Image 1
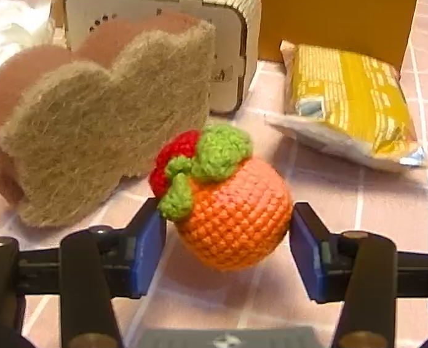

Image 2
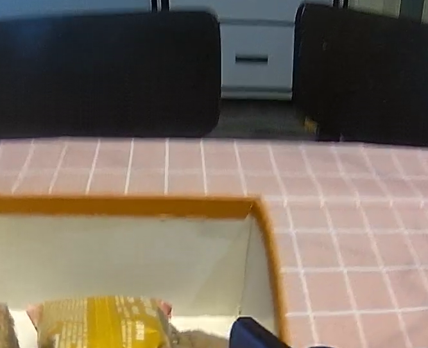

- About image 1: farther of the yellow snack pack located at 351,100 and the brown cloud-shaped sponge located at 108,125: The yellow snack pack
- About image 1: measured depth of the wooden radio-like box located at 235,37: 24 centimetres
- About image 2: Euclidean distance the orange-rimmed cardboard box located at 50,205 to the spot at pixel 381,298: 27 centimetres
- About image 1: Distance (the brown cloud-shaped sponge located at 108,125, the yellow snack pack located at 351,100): 13 centimetres
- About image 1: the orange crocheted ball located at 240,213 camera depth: 13 centimetres
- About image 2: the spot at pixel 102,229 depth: 28 centimetres
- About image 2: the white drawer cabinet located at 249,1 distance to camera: 184 centimetres
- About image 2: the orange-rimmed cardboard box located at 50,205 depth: 27 centimetres
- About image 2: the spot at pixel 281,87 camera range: 207 centimetres
